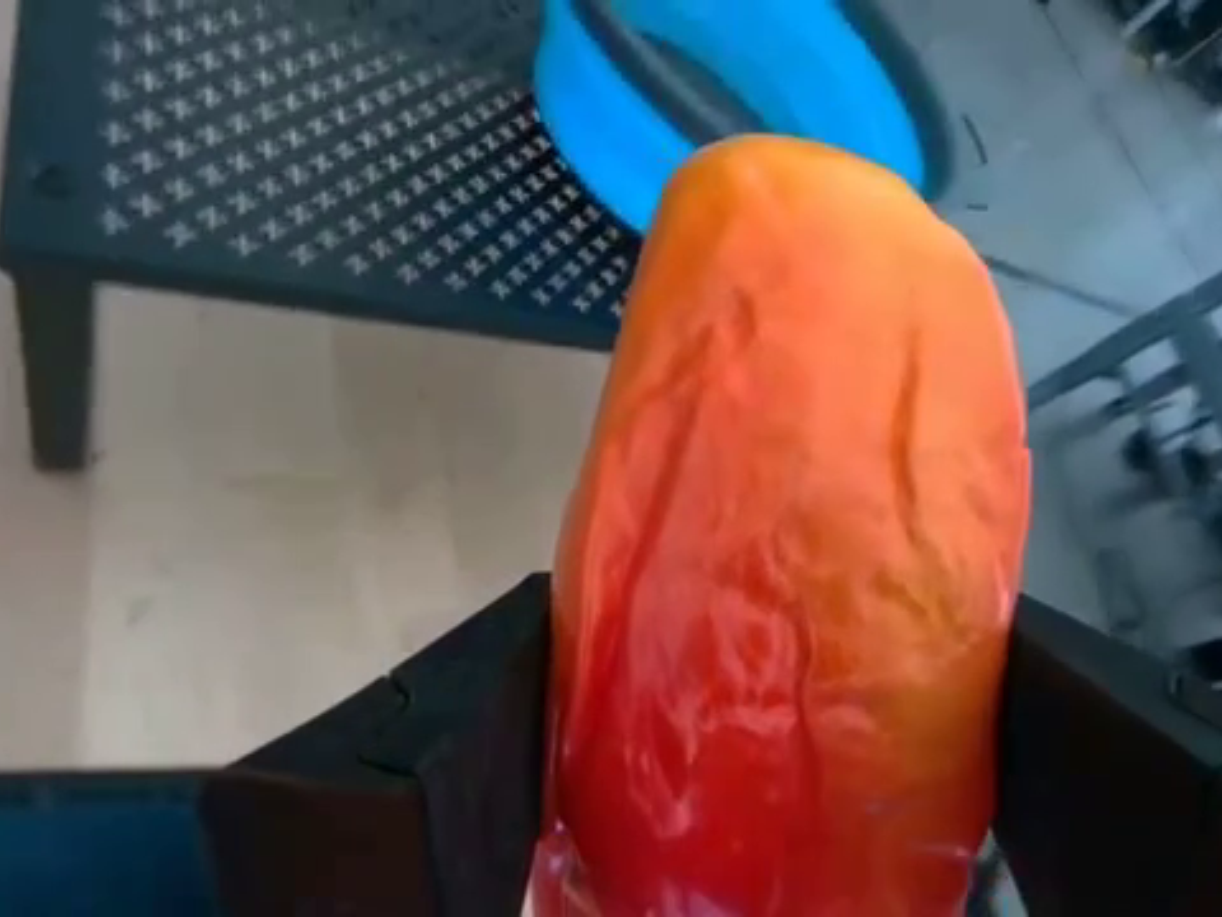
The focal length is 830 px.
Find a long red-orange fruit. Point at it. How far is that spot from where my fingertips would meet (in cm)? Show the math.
Where the fingertips would meet: pixel (744, 604), depth ≈ 10.9 cm
Long red-orange fruit: pixel (790, 561), depth ≈ 8.1 cm
Ahead = object depth − fingertip depth = 8.1 − 10.9 = -2.8 cm
Right of the fingertips ≈ 0.2 cm
Down from the fingertips ≈ -0.9 cm
Straight-line distance = √(ahead² + right² + down²) = √((-2.8)² + 0.2² + (-0.9)²) = 2.9 cm
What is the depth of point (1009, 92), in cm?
375.8
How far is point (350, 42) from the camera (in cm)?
29.3
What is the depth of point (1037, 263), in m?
3.080
